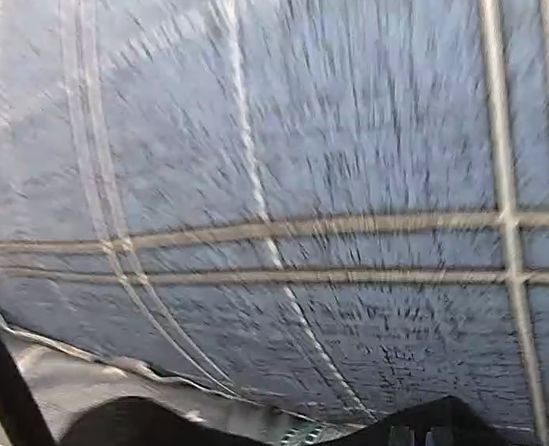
What's the as-the-crow-flies distance from the point at (x=142, y=259) to the point at (x=60, y=279)?
Options: 4.4 centimeters | 7.6 centimeters
Answer: 7.6 centimeters
Looking from the camera, how much further away is the point at (x=315, y=273) than the point at (x=400, y=200)?
Options: 1.4 centimeters | 2.6 centimeters
Answer: 2.6 centimeters
which is nearer, the point at (x=275, y=276) or the point at (x=60, y=279)
Options: the point at (x=275, y=276) | the point at (x=60, y=279)
Answer: the point at (x=275, y=276)
Find the depth of the point at (x=97, y=360).
Options: 18.0 centimeters | 42.2 centimeters | 64.5 centimeters | 27.6 centimeters
Answer: 27.6 centimeters
Depth check: which is nearer the camera, the point at (x=142, y=259) or the point at (x=290, y=296)?
Options: the point at (x=290, y=296) | the point at (x=142, y=259)
Answer: the point at (x=290, y=296)
